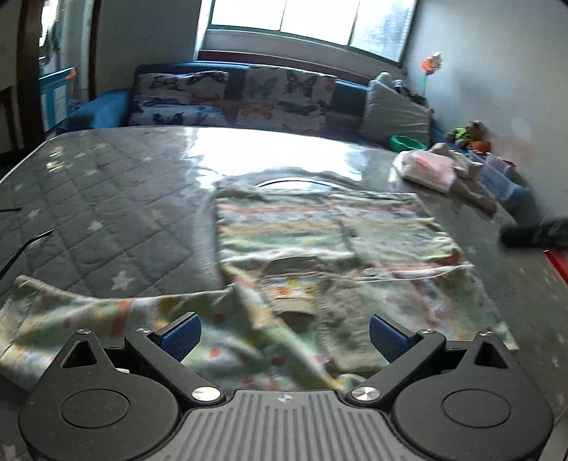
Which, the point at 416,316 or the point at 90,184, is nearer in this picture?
the point at 416,316

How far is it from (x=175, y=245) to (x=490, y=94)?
2.347m

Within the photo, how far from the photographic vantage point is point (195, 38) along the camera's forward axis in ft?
4.934

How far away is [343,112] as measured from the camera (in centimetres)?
188.0

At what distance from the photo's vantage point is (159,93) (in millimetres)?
1452

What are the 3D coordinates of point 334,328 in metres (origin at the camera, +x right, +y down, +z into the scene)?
(0.041, 0.079, 0.210)

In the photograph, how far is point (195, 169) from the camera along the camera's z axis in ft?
1.319

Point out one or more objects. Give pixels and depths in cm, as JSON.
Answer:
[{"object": "grey quilted table cover", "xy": [100, 211], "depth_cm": 28.5}]

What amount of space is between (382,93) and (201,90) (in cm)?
129.5

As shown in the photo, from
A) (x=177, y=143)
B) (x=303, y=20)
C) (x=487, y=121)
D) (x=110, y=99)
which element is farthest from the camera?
(x=303, y=20)

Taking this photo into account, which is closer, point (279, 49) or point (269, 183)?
point (269, 183)

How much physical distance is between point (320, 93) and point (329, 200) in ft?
5.289

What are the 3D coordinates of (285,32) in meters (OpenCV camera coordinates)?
(0.009, -1.929, 2.157)

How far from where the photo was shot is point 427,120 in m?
1.898

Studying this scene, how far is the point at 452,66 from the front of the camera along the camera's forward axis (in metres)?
1.785

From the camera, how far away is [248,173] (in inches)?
16.53

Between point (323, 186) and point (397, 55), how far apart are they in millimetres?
3008

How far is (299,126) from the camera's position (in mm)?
1746
